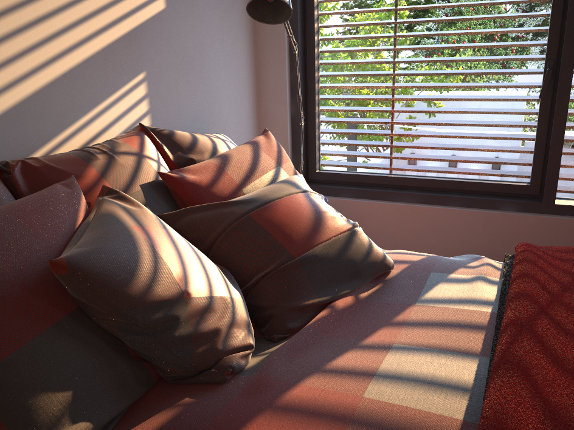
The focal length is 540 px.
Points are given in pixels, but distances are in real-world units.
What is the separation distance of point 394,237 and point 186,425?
2.32 m

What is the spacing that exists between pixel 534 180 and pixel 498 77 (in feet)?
1.95

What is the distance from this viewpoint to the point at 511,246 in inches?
118

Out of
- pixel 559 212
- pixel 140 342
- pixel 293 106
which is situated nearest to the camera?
pixel 140 342

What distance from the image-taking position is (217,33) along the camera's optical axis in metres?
2.90

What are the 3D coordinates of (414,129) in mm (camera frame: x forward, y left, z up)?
(3217, -758, 508)

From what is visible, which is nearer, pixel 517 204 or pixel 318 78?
pixel 517 204

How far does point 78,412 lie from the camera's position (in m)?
1.11

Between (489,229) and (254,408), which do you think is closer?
(254,408)

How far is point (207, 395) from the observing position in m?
1.23

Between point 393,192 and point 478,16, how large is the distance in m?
1.05

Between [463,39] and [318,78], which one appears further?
[318,78]

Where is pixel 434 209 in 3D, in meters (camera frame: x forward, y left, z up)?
(3.12, -0.85, 0.03)

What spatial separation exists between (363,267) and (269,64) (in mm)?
1903

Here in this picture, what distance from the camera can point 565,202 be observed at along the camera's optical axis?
2.91 meters

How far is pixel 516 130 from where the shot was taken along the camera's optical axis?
9.80ft

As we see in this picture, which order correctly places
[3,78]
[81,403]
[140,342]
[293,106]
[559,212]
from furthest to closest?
[293,106] > [559,212] > [3,78] > [140,342] > [81,403]

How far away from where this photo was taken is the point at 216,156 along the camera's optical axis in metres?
2.12

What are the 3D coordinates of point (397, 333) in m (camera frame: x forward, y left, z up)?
(1.49, -0.31, -0.33)

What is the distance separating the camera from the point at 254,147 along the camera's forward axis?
89.4 inches

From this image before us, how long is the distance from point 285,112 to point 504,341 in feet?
7.73

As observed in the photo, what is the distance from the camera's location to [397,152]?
3.30 meters

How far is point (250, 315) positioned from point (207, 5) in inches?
69.4
